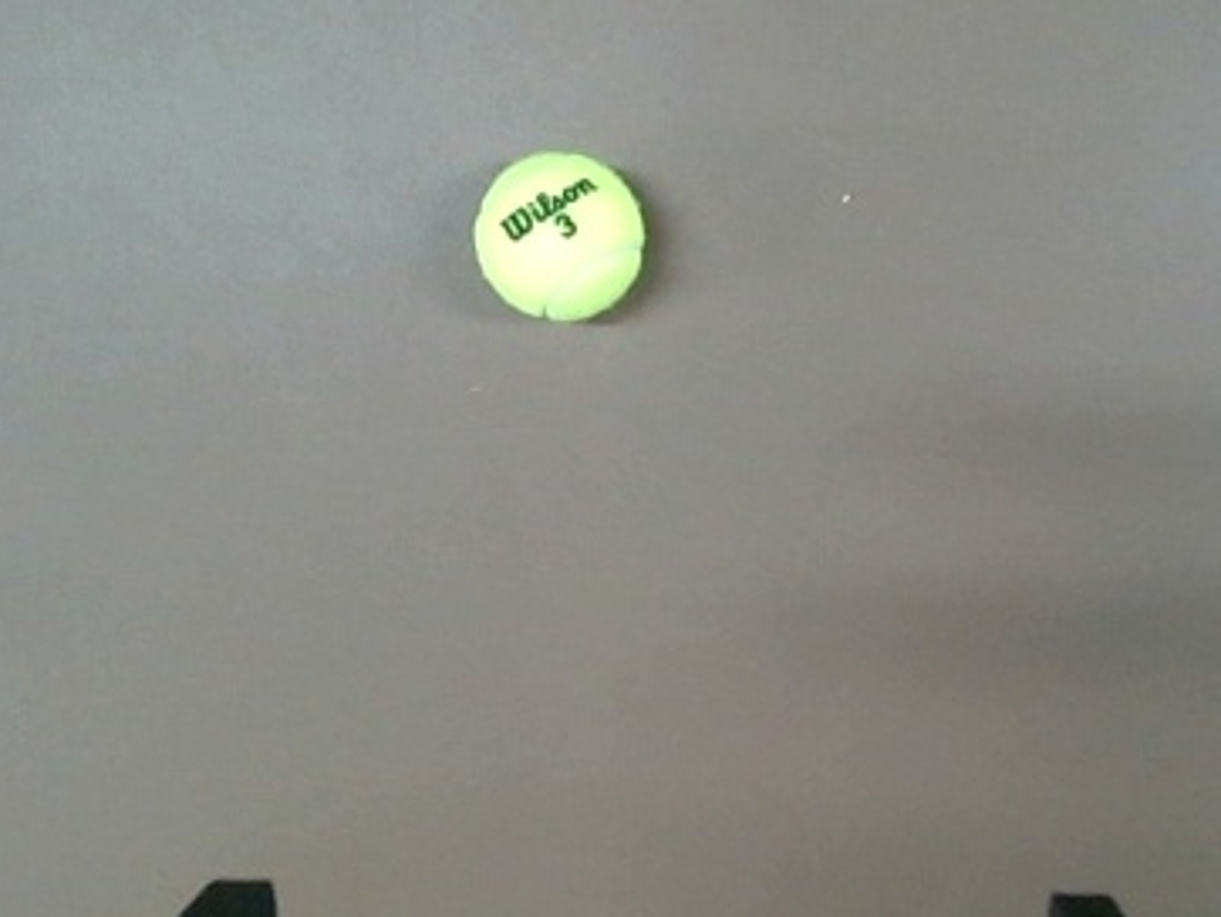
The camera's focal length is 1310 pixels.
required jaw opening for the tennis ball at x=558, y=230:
6.6cm
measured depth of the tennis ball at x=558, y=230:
51.3cm
